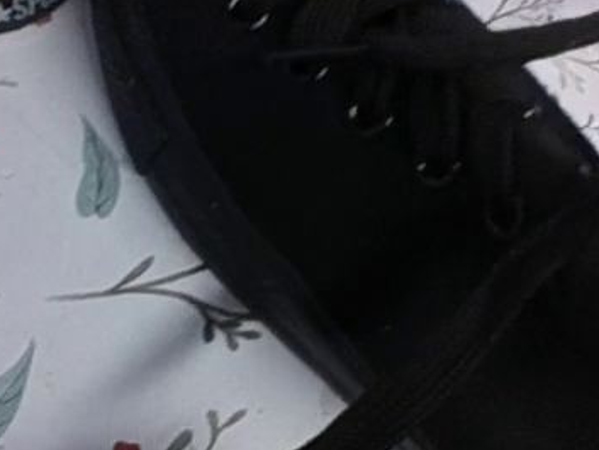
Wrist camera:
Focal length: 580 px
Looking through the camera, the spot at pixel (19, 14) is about 5 inches away.
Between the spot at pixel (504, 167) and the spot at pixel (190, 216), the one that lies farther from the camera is the spot at pixel (190, 216).
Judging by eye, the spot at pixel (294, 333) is 5 inches from the camera.
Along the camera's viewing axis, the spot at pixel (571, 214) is 4 inches out.
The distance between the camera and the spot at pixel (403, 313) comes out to 4 inches.
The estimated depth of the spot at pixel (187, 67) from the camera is 4 inches.
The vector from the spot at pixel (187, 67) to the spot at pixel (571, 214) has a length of 3 inches.
